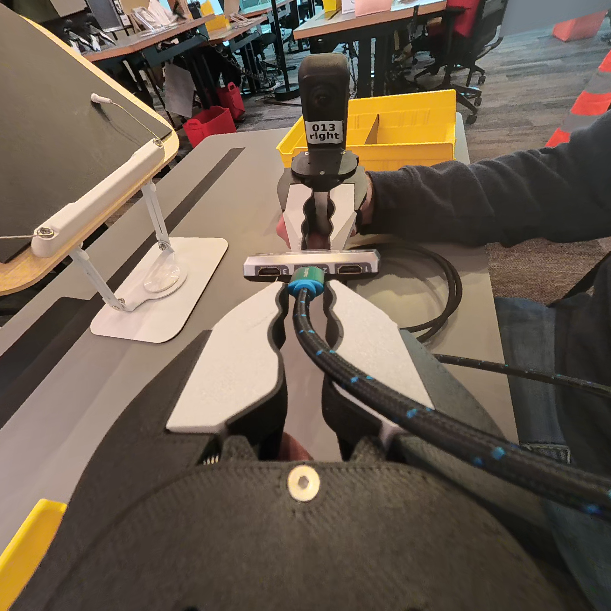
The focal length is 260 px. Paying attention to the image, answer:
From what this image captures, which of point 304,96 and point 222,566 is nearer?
point 222,566

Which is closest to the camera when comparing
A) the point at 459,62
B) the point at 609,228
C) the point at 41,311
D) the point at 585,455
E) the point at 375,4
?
the point at 585,455

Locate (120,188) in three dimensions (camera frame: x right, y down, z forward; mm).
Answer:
(-217, -137, 301)

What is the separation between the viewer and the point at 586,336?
0.259m

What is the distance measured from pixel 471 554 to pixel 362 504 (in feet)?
0.056

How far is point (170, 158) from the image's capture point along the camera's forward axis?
0.377 meters

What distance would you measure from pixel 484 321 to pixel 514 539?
1.030 ft

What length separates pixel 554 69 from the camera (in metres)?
2.446

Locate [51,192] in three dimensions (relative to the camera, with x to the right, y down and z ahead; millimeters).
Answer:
(-261, -116, 263)

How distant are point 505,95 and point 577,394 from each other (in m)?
3.222

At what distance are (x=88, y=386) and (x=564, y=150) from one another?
67.7 centimetres

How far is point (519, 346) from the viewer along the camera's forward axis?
0.312m

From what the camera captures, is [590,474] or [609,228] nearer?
[590,474]

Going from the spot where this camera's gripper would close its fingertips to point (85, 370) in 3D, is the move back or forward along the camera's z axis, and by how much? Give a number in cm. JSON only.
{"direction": "forward", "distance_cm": 21.7}

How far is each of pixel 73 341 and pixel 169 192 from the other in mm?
430

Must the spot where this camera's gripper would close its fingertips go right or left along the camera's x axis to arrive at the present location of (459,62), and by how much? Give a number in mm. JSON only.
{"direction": "right", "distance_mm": 1136}

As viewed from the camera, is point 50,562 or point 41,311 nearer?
point 50,562

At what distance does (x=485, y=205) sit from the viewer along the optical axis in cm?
33.5

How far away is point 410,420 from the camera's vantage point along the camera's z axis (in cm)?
6.2

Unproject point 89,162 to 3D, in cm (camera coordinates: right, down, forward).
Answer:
(-25.0, -16.6, 29.7)

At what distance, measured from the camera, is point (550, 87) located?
87.94 inches

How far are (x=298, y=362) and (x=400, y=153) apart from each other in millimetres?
349

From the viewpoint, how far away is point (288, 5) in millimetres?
4108

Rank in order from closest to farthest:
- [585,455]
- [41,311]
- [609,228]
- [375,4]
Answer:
[585,455], [609,228], [41,311], [375,4]

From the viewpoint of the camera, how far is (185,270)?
44.1cm

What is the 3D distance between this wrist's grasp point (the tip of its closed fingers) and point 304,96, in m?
0.205

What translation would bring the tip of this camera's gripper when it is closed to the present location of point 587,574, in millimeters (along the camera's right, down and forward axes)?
(204, 205, 43)
